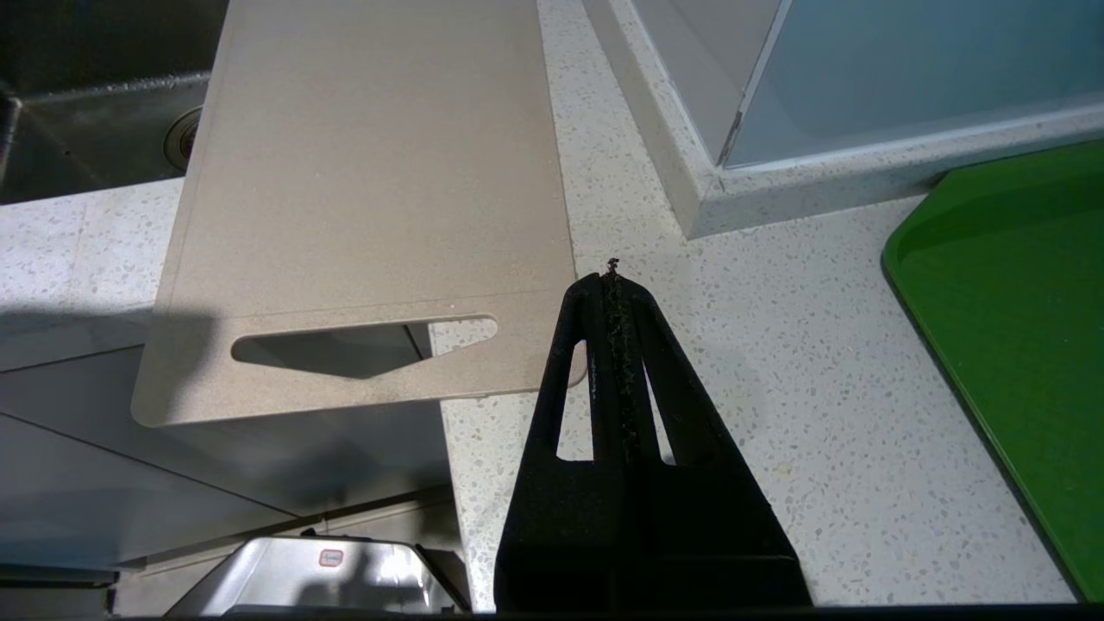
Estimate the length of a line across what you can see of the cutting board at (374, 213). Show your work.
Actual size ~ 25.0 cm
Edge pixels: (177, 213), (566, 213)
Apparent size = 566 - 177 = 389 px
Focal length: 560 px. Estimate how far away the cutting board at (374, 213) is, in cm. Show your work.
Distance from the camera = focal length * actual size / apparent size = 560 * 25.0 / 389 = 36.0 cm
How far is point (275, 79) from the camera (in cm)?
40.8
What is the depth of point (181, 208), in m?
0.357
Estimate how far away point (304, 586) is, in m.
0.786
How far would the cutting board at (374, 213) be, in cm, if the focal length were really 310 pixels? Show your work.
Distance from the camera = focal length * actual size / apparent size = 310 * 25.0 / 389 = 19.9 cm
